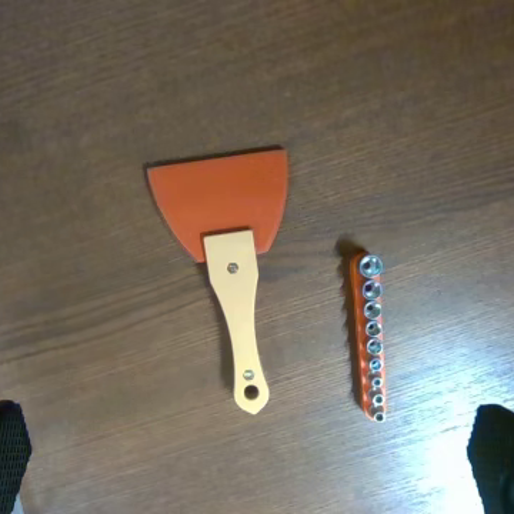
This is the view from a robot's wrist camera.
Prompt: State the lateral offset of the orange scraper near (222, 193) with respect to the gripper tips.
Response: left 17mm

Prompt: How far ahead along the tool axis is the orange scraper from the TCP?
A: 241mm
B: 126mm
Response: A

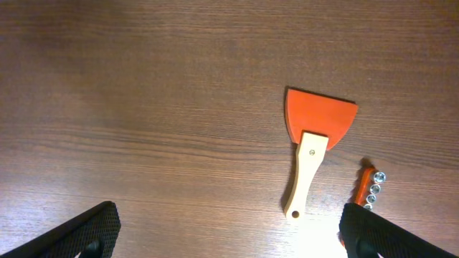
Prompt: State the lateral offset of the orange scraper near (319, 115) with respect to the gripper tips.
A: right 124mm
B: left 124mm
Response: A

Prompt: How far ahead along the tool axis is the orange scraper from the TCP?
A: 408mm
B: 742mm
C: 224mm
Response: C

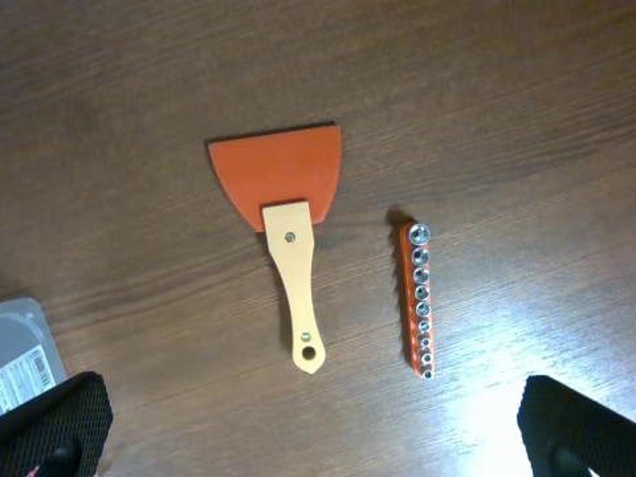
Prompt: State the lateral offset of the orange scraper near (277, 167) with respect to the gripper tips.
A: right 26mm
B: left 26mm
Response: B

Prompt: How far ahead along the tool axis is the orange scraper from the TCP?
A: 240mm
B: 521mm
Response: A

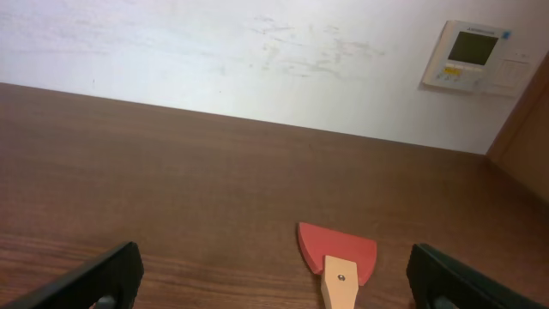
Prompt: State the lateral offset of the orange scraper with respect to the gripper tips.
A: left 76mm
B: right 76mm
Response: B

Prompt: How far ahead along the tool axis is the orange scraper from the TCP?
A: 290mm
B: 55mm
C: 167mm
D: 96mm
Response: C

